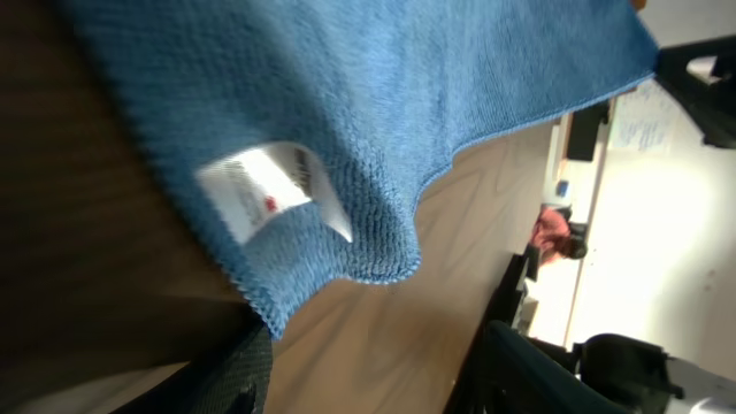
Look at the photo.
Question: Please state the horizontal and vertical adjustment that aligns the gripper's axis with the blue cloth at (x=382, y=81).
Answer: Right by 0.5 cm, up by 5.5 cm.

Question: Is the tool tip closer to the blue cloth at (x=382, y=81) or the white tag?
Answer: The white tag.

